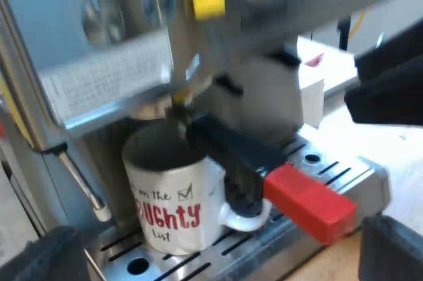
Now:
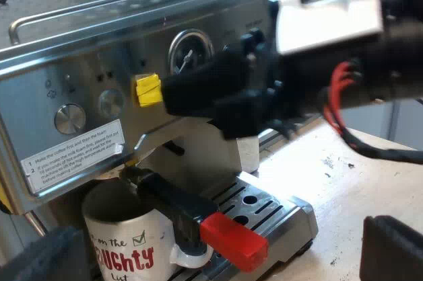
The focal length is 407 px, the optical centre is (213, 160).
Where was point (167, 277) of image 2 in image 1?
[214, 238]
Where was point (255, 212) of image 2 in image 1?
[318, 174]
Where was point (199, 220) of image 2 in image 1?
[263, 173]
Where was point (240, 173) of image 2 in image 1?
[301, 127]
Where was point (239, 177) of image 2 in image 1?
[299, 133]
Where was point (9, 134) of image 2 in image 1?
[26, 40]
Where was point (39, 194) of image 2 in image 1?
[66, 127]
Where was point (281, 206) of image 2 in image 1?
[349, 169]
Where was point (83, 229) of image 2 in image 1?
[122, 177]
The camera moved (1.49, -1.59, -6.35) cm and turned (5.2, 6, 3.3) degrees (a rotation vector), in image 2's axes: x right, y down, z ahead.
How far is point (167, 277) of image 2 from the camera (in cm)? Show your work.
Same point in image 1: (214, 238)
Lens distortion: small
Corrected for the turn = (214, 238) rotated by (-5.2, -6, -3.3) degrees = (176, 279)
Disparity in x = 176 - 167 = 9 px, too small to triangulate
Depth by eye: about 41.9 cm
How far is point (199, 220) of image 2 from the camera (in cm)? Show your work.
Same point in image 1: (263, 173)
Lens distortion: small
Corrected for the turn = (263, 173) rotated by (-5.2, -6, -3.3) degrees = (222, 208)
Disparity in x = 222 - 199 = 23 px
Pixels from centre = 222 - 213 = 9 px
Depth = (focal length * move right - pixels from centre * move ahead) / disparity = (407 * 1.49 - 9 * (-6.35)) / 23 = (606.43 - (-57.15)) / 23 = 663.58 / 23 = 28.9 cm
